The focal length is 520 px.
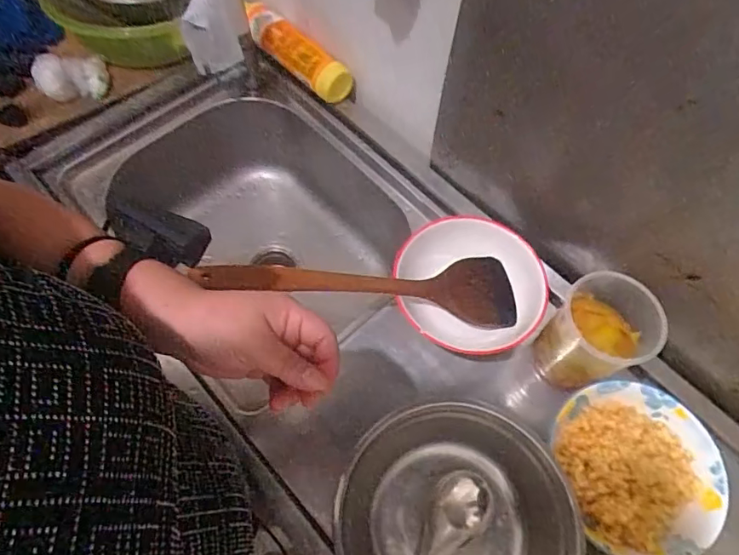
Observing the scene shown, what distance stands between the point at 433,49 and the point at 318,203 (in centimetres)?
33.4

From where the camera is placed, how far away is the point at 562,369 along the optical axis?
1.933 feet

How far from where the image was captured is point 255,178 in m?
0.91

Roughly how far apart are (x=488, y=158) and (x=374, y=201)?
229mm

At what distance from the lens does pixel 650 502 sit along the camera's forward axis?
51.4cm

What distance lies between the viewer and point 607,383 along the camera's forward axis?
22.40 inches

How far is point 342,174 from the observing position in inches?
33.38

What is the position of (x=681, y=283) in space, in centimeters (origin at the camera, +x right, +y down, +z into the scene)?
(32.9, 0.7, 54.8)

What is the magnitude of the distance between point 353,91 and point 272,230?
0.31 metres

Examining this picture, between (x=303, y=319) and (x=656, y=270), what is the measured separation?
0.40m

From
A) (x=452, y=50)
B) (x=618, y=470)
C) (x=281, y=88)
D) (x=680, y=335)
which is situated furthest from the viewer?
(x=281, y=88)

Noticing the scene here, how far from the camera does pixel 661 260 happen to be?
0.55m

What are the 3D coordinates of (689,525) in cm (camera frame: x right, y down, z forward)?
(32.1, 24.9, 52.2)

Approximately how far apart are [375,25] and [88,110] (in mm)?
413

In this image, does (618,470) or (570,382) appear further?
(570,382)

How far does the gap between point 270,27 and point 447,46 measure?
0.891 feet

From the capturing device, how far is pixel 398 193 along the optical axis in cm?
76.3

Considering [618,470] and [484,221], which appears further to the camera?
[484,221]

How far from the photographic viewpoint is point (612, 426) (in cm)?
54.6

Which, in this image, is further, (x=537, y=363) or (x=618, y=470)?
(x=537, y=363)

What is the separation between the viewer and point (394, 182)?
757mm

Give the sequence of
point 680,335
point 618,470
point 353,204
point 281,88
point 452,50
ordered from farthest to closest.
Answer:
point 353,204 > point 281,88 > point 452,50 > point 680,335 > point 618,470

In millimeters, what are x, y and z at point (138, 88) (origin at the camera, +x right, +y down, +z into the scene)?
(-349, -286, 783)
